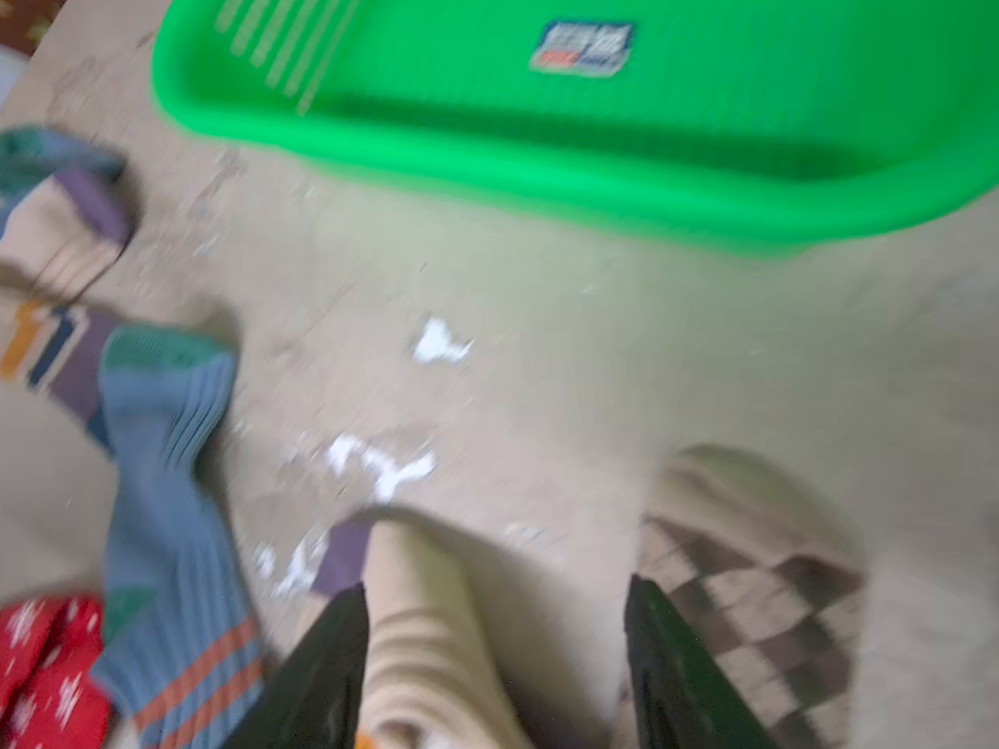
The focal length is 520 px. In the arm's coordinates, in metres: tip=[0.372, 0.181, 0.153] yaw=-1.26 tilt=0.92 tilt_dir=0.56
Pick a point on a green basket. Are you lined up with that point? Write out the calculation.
Green basket: pixel (763, 51)
Spot straight below the gripper: (594, 590)
Error right in the image ≈ 0.105 m
Error up in the image ≈ 0.236 m
Image right, in the arm's axes = (cos(yaw), sin(yaw)) = (cos(-1.26), sin(-1.26)) = (0.306, -0.952)
Image up, in the arm's axes = (-sin(yaw), cos(yaw)) = (0.952, 0.306)
Move = error right × image right + error up × image up = 0.105 × (0.306, -0.952) + 0.236 × (0.952, 0.306) = (0.257, -0.028) m
New position = tip + move = (0.372, 0.181) + (0.257, -0.028) = (0.629, 0.153) m
Length of the move = √(0.257² + (-0.028)²) = 0.259 m
Lined up (within 0.02 m)? 0.259 ≥ 0.02, so no
